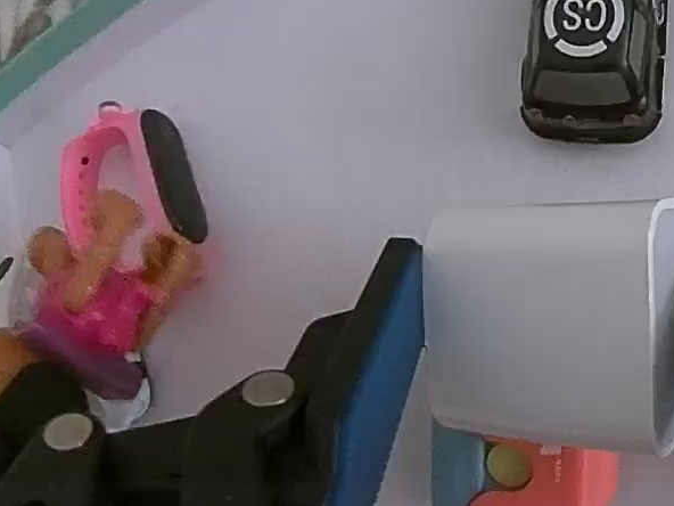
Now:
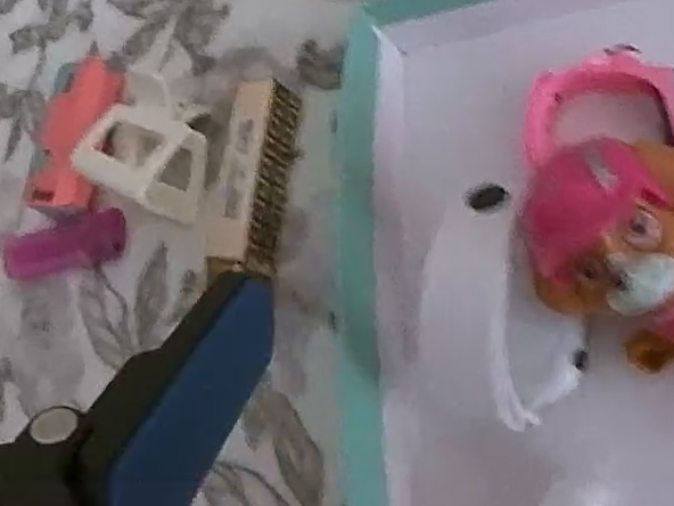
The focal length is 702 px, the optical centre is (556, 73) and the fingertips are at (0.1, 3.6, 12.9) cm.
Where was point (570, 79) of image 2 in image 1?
[85, 142]
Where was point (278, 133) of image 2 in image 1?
out of view
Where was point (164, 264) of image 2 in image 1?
out of view
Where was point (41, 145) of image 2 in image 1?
out of view
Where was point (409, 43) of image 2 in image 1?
[7, 138]
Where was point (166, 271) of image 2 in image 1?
out of view
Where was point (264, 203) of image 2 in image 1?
out of view
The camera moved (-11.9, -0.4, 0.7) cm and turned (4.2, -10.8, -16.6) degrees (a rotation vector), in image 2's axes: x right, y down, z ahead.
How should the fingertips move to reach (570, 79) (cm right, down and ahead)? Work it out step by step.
Same point in image 1: (85, 142)
Lens distortion: too large to triangulate
Depth ≈ 20.4 cm
Right of the camera = (x - centre x) × depth / focal length = (570 - 556) × 20.4 / 702 = 0.4 cm
Down from the camera = (y - centre y) × depth / focal length = (79 - 73) × 20.4 / 702 = 0.2 cm
From the fingertips = (right, down, depth) - fingertips = (0.4, 0.2, 20.4) - (0.1, 3.6, 12.9) = (0.3, -3.4, 7.5) cm
Is that point where the fingertips would close? no
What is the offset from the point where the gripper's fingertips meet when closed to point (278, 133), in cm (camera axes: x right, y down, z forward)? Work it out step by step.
Same point in image 1: out of view, so can't triangulate
Depth ≈ 22.9 cm
Right of the camera ≈ -9.6 cm
Down from the camera ≈ 2.1 cm
From the fingertips = (right, down, depth) - fingertips = (-9.6, 2.1, 22.9) - (0.1, 3.6, 12.9) = (-9.7, -1.5, 10.0) cm
Is that point where the fingertips would close? no
